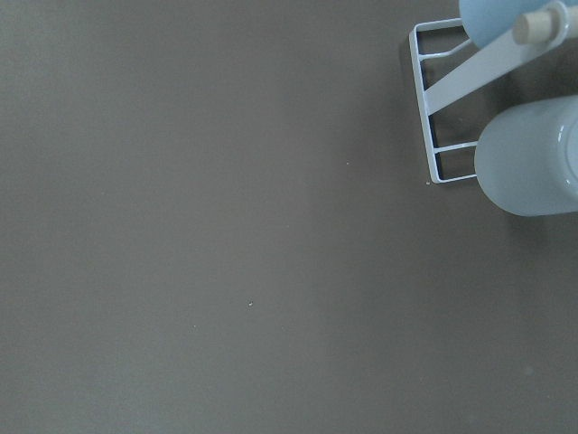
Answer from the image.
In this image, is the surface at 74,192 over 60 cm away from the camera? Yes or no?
No.
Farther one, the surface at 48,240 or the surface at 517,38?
The surface at 48,240 is more distant.
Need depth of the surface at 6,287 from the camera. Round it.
About 35 cm from the camera.
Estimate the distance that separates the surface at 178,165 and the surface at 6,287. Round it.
Approximately 18 cm.
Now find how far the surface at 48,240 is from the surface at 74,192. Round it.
~5 cm
